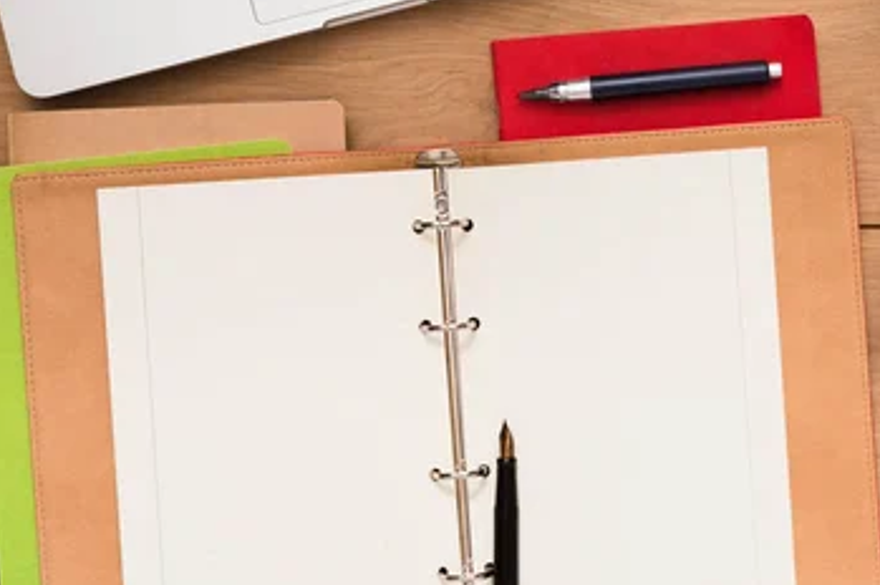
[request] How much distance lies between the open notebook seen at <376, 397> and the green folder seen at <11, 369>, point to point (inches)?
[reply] 6.3 inches.
